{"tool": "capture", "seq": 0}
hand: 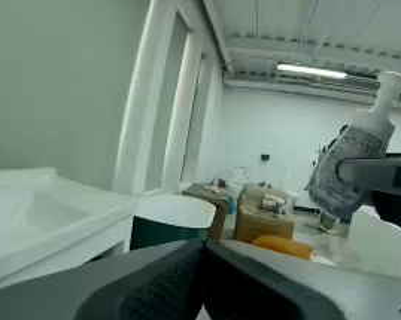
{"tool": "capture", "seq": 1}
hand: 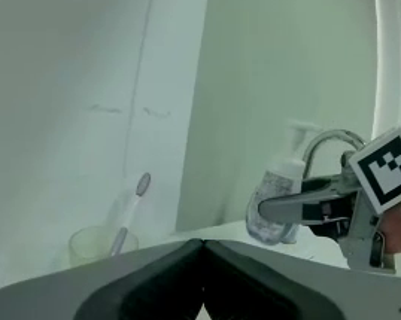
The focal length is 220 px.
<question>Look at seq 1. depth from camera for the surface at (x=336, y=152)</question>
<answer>0.98m</answer>
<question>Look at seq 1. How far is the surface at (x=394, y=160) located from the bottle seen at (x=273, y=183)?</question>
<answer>0.14m</answer>
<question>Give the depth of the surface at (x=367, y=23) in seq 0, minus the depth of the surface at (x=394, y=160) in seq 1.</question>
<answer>1.99m</answer>
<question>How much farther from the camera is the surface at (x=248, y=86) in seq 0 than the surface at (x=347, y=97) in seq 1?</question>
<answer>3.10m</answer>
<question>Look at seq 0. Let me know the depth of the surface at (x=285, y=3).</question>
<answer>2.25m</answer>
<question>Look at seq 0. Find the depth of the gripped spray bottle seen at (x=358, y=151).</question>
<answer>0.21m</answer>
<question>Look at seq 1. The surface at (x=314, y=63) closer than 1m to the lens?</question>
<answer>Yes</answer>
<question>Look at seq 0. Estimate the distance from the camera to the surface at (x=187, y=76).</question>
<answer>2.76m</answer>
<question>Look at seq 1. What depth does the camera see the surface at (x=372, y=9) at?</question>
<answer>1.13m</answer>
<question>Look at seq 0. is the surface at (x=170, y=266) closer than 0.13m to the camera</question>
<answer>Yes</answer>
